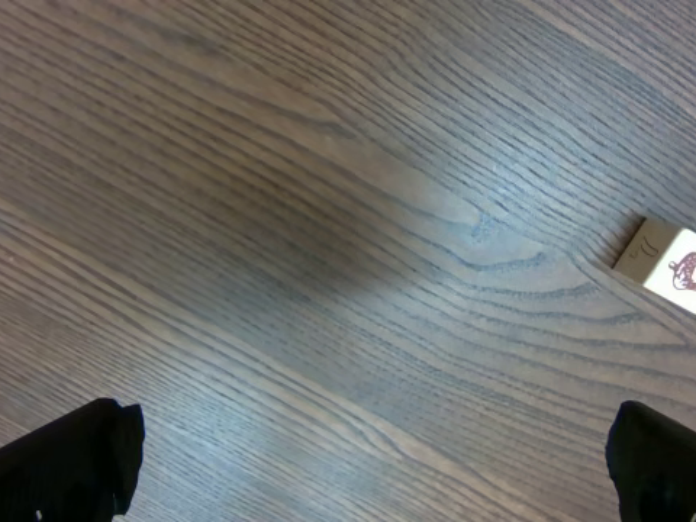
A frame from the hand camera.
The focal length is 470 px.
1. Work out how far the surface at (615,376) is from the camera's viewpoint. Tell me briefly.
Roughly 24.9 cm.
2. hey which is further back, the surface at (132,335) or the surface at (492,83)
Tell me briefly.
Looks like the surface at (132,335).
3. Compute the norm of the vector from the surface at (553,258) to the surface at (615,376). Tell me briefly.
Estimated: 7.6 cm.
